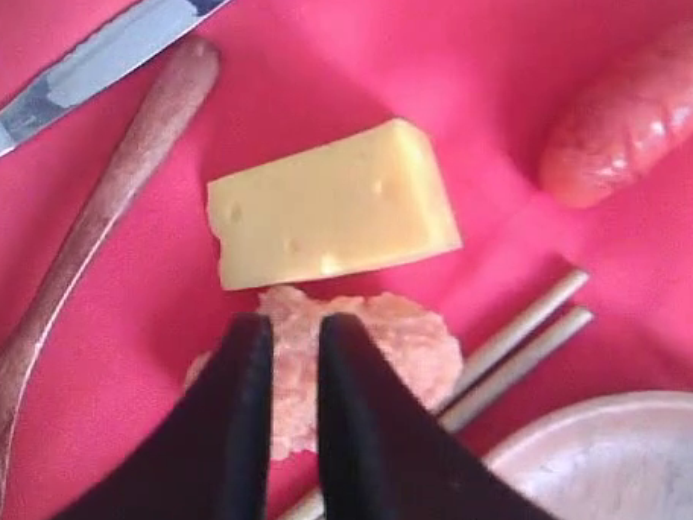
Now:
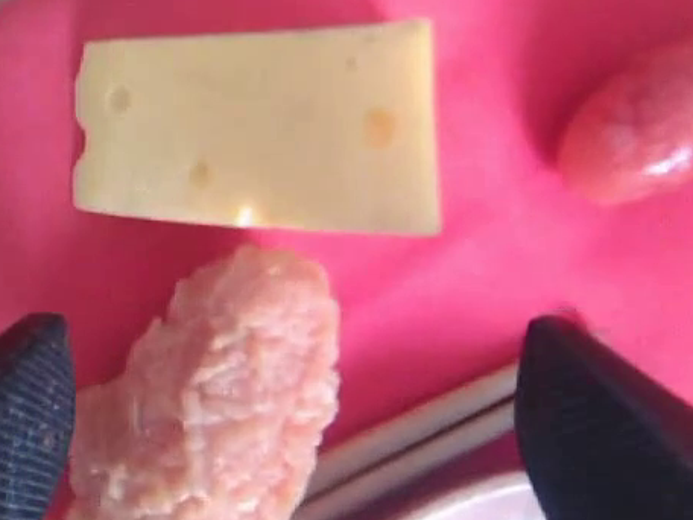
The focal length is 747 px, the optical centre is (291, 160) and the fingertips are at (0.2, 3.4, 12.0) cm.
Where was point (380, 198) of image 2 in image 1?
[403, 235]
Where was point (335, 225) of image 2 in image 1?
[381, 257]
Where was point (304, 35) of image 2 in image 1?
[333, 145]
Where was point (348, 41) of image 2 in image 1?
[358, 142]
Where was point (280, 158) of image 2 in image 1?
[338, 225]
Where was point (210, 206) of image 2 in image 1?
[304, 266]
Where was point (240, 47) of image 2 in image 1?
[297, 162]
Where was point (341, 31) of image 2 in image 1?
[353, 137]
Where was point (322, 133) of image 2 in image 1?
[358, 203]
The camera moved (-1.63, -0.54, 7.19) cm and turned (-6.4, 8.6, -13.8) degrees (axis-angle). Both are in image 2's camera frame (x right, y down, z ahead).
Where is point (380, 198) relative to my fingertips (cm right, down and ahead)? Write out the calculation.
Match in image 1: (403, 235)
Lens distortion: small
Corrected for the turn = (403, 235) rotated by (6.4, -8.6, 13.8) degrees = (280, 162)
Disparity in x = 280 - 380 = -100 px
Pixels from centre = 280 - 291 = -11 px
Depth = (focal length × move right - pixels from centre × move ahead) / disparity = (747 × (-1.63) - (-11) × 7.19) / (-100) = (-1217.61 - (-79.09)) / (-100) = -1138.52 / (-100) = 11.4 cm
Right of the camera = (x - centre x) × depth / focal length = (380 - 291) × 11.4 / 747 = 1.4 cm
Down from the camera = (y - centre y) × depth / focal length = (198 - 160) × 11.4 / 747 = 0.6 cm
From the fingertips = (right, down, depth) - fingertips = (1.4, 0.6, 11.4) - (0.2, 3.4, 12.0) = (1.2, -2.8, -0.6) cm
Would the fingertips close on that exact spot? no
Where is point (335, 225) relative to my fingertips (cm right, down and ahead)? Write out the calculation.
Match in image 1: (381, 257)
Lens distortion: small
Corrected for the turn = (381, 257) rotated by (6.4, -8.6, 13.8) degrees = (254, 178)
Disparity in x = 254 - 335 = -81 px
Pixels from centre = 254 - 291 = -37 px
Depth = (focal length × move right - pixels from centre × move ahead) / disparity = (747 × (-1.63) - (-37) × 7.19) / (-81) = (-1217.61 - (-266.03)) / (-81) = -951.58 / (-81) = 11.7 cm
Right of the camera = (x - centre x) × depth / focal length = (335 - 291) × 11.7 / 747 = 0.7 cm
Down from the camera = (y - centre y) × depth / focal length = (225 - 160) × 11.7 / 747 = 1.0 cm
From the fingertips = (right, down, depth) - fingertips = (0.7, 1.0, 11.7) - (0.2, 3.4, 12.0) = (0.5, -2.4, -0.3) cm
Would the fingertips close on that exact spot? no
